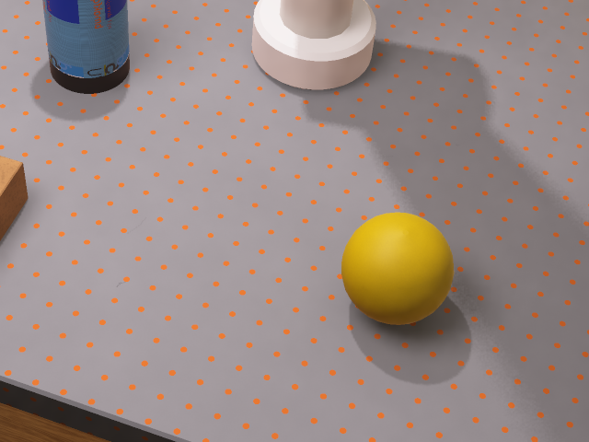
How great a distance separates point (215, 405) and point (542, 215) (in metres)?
0.261

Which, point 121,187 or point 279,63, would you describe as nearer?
point 121,187

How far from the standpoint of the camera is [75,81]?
0.826 metres

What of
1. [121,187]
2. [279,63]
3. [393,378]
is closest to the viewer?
[393,378]

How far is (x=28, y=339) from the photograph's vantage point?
27.56 inches

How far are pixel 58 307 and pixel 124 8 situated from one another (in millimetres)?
214

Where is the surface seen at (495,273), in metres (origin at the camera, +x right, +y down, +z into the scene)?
(0.127, 0.033, 0.758)

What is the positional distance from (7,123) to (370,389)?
0.310 metres

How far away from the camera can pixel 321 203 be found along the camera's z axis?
0.785m

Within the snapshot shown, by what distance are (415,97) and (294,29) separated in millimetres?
100

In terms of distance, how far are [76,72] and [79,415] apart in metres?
0.254

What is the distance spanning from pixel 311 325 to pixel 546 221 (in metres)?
0.181

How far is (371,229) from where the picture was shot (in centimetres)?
69.5

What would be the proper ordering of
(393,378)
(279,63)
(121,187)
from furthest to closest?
1. (279,63)
2. (121,187)
3. (393,378)

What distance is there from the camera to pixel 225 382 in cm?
69.1

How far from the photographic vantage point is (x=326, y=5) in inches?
32.04

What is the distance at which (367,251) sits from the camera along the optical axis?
68.7cm

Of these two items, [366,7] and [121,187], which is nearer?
[121,187]

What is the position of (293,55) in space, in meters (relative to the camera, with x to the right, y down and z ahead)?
(-0.001, -0.114, 0.828)

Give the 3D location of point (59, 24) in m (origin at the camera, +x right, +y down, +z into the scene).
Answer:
(-0.155, -0.130, 0.791)

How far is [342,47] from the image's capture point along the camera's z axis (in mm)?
833

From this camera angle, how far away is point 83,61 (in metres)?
0.811
